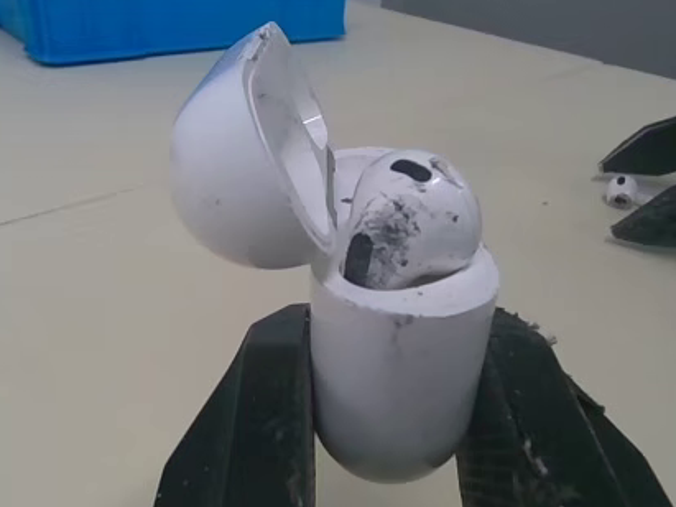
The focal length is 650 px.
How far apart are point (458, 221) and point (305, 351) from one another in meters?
0.023

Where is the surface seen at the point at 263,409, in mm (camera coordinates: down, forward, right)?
(16, 64, -7)

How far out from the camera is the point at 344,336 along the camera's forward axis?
6.6 cm

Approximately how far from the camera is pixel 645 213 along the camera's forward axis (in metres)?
0.278

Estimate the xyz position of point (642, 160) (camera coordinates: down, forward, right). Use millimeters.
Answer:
(-49, 341, 160)

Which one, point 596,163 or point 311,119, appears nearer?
point 311,119

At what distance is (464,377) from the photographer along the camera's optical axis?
0.226 feet

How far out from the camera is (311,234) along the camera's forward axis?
67mm

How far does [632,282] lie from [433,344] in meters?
0.224

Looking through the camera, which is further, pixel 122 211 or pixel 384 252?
pixel 122 211

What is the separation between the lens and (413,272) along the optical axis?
0.065 m

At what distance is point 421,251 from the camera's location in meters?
0.064

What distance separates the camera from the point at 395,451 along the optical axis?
71mm

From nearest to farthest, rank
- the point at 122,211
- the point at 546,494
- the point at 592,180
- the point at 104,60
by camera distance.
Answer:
the point at 546,494
the point at 122,211
the point at 592,180
the point at 104,60

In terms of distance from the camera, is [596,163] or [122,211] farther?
[596,163]

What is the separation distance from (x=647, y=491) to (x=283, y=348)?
4.0 centimetres

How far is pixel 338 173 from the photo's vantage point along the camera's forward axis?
0.073 meters

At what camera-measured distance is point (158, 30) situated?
49.4 centimetres

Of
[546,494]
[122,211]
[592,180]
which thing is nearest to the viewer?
[546,494]

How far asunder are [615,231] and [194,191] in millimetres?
262

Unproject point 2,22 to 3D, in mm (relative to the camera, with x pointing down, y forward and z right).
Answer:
(-189, 524, -274)

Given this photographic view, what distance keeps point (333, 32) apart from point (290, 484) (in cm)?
59.7

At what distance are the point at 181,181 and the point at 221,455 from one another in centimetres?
2.8
